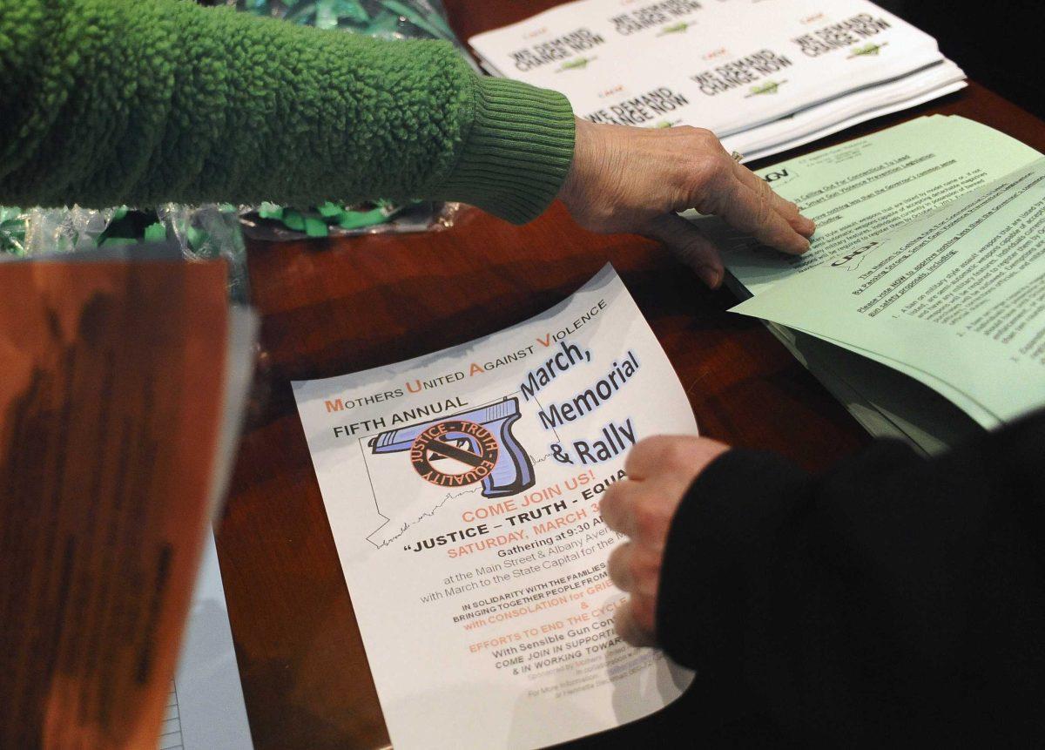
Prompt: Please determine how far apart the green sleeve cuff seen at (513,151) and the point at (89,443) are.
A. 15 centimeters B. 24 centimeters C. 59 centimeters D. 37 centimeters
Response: D

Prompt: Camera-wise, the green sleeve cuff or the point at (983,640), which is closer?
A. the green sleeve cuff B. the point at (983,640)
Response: B

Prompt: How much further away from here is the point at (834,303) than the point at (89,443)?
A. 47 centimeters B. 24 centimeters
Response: B

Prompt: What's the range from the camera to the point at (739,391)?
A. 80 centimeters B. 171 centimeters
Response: A

